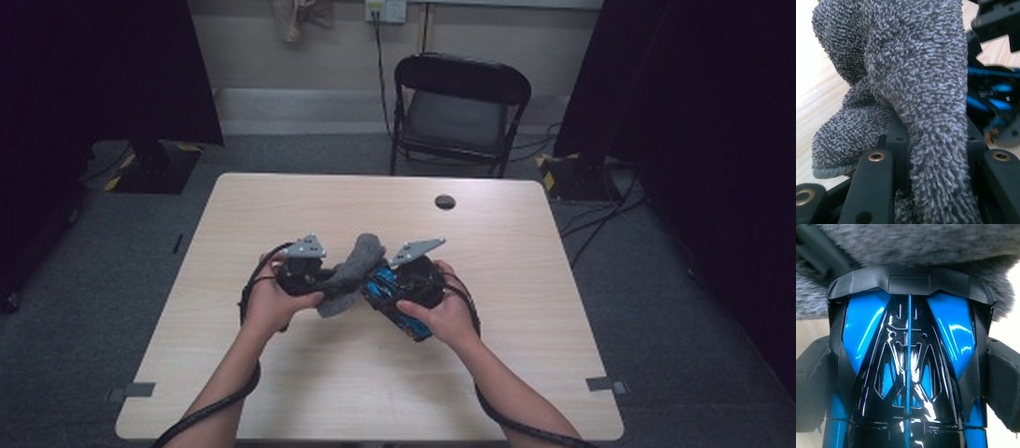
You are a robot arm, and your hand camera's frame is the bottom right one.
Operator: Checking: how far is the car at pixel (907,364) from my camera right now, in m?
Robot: 0.073 m
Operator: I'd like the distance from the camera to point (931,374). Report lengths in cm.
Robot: 7.2 cm
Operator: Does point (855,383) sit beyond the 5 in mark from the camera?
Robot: no
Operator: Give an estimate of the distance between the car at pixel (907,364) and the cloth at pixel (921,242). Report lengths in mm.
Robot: 48 mm
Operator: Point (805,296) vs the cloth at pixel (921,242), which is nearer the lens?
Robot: the cloth at pixel (921,242)
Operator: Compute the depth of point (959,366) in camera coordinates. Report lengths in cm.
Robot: 7.5 cm
